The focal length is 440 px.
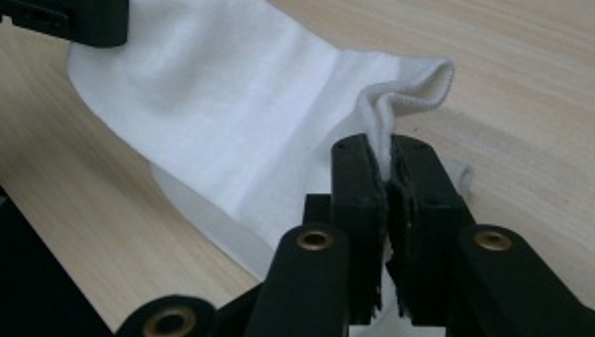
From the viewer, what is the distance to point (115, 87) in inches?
7.32

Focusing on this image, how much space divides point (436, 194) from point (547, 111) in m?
0.129

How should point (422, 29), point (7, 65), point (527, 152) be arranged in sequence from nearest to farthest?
point (527, 152) → point (422, 29) → point (7, 65)

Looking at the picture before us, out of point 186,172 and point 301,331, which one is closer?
point 301,331

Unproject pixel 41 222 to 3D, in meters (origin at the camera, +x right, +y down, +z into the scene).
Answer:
(-0.132, 0.028, 0.243)

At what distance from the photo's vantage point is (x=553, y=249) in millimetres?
151

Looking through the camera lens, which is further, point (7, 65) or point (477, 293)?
point (7, 65)

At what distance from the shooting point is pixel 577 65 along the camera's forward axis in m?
0.177

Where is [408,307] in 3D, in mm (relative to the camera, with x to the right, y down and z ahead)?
(20, 25, 77)

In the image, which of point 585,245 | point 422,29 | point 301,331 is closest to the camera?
point 301,331

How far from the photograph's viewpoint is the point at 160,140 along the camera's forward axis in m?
0.184

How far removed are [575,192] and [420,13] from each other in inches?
4.60

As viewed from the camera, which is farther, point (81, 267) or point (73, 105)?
point (73, 105)

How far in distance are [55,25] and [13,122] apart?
0.153 m

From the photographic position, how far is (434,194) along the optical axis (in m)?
0.076

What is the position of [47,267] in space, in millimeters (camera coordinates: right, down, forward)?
(-168, 66, 318)

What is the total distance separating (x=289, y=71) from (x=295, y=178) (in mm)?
45

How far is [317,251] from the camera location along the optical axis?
0.225 feet

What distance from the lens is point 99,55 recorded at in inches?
7.29

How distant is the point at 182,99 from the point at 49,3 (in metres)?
0.057

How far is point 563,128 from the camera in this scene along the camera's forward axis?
0.167 meters

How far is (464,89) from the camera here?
0.190 meters
